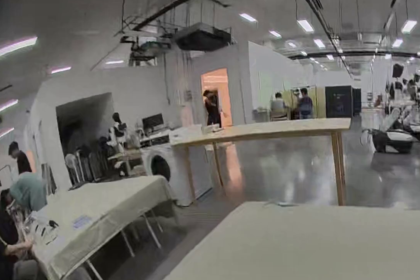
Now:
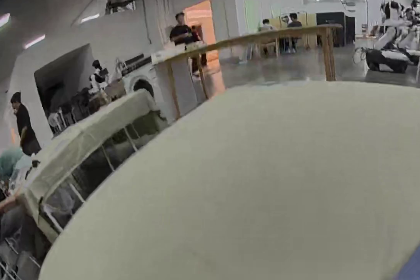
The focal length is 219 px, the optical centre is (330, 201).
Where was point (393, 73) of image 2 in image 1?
[398, 154]
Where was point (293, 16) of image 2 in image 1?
[304, 91]
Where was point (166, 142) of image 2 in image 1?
[192, 275]
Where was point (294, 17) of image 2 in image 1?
[304, 92]
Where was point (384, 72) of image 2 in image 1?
[389, 154]
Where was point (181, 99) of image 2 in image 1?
[196, 179]
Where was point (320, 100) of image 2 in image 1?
[332, 244]
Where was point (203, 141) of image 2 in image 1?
out of view
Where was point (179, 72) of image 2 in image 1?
[195, 154]
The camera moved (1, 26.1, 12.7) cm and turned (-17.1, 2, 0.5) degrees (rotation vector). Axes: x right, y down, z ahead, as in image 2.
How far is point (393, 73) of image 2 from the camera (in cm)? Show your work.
Match in image 1: (398, 154)
Lens distortion: too large to triangulate
Estimated depth ≈ 316.8 cm
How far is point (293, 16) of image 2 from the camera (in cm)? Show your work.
Match in image 1: (304, 91)
Lens distortion: too large to triangulate
Estimated depth ≈ 475.9 cm
